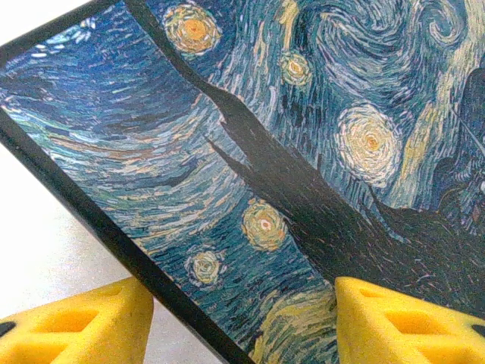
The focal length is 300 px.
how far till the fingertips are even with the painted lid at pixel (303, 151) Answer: about 0.8 in
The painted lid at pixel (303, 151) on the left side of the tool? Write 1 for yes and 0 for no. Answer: 0
